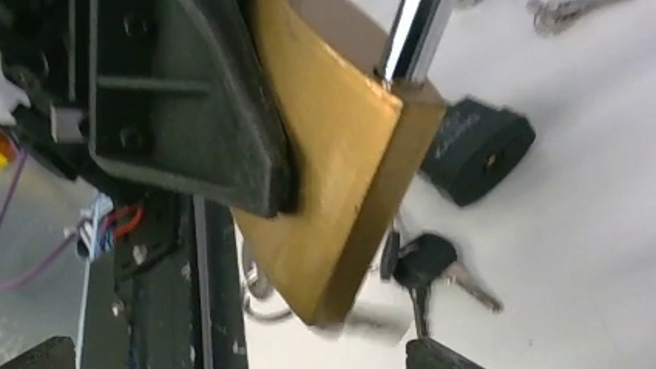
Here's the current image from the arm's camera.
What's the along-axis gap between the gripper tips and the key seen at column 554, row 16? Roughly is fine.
0.27 m
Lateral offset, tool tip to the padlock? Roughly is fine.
0.02 m right
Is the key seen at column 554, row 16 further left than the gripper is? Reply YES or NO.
NO
